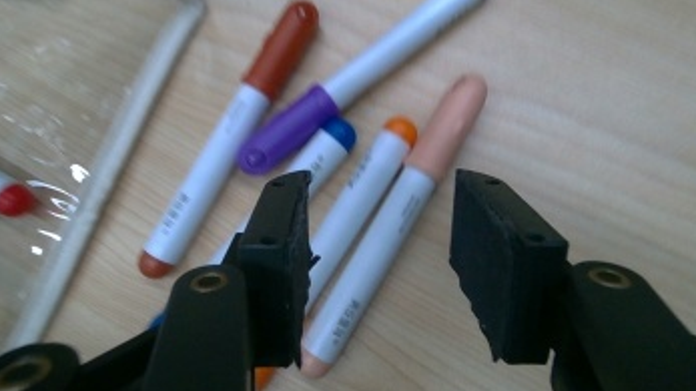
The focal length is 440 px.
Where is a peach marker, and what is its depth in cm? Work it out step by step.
Location: (400, 209)
Edge pixels: (306, 374), (478, 75)
Span in the image = √((478 − 306)² + (374 − 75)²) = 345 px
Real span ≈ 13.8 cm
Distance = focal length × real span / span in the image = 440 × 13.8 / 345 = 17.6 cm
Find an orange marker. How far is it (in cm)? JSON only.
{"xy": [362, 197], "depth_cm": 17.2}
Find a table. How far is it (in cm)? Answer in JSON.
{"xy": [622, 63], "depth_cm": 18.6}
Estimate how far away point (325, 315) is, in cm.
16.9
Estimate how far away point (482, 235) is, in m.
0.084
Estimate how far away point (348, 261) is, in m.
0.178
